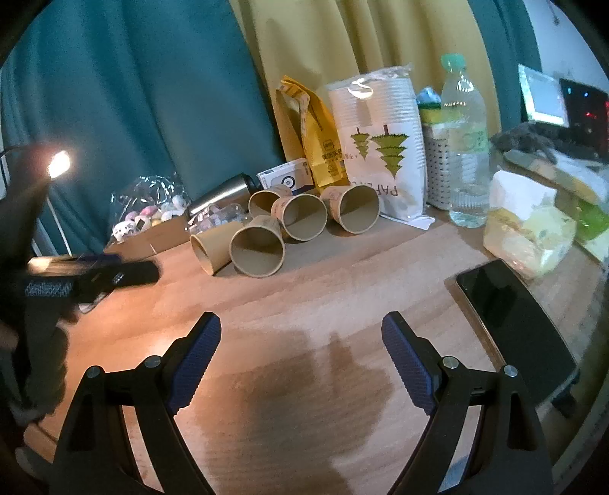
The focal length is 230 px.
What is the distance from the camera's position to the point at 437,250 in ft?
0.844

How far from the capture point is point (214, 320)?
10.4 centimetres

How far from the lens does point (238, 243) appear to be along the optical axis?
1.058ft

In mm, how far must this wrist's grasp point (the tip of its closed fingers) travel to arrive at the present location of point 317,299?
128

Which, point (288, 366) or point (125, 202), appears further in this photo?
point (125, 202)

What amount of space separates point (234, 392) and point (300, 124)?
52.1 cm

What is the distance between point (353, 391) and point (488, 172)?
0.994 ft

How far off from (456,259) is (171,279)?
444mm

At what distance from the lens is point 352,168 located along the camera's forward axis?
353mm

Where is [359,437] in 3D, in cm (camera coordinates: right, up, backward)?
(4.2, -13.3, -12.3)

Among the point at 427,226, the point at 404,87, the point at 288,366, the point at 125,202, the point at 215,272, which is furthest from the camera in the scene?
the point at 125,202

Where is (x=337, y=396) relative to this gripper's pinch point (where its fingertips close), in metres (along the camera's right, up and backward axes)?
(0.027, -0.078, -0.027)

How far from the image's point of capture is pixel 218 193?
490 millimetres

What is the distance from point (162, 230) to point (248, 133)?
11.59 inches

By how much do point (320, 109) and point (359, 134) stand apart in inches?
4.31

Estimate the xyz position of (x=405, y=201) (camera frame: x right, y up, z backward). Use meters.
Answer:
(0.151, 0.070, -0.310)

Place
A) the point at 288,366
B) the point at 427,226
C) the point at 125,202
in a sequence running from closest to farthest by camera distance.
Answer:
the point at 288,366, the point at 427,226, the point at 125,202

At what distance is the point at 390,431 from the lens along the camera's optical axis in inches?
4.69

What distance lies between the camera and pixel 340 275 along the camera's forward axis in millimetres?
276

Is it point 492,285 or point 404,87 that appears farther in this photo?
point 404,87

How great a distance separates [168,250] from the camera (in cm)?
48.2

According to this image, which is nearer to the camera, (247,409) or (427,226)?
(247,409)

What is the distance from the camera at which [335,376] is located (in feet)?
0.567

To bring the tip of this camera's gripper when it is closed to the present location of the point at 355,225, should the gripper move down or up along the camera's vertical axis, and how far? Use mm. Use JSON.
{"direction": "up", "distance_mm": 74}

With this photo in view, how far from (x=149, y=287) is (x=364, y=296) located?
14.83 inches

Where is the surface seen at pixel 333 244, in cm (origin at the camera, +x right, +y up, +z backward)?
(4.6, 0.8, -33.4)

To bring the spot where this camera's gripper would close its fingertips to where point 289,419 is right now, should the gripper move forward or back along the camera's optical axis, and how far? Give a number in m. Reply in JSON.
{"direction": "forward", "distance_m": 0.019}
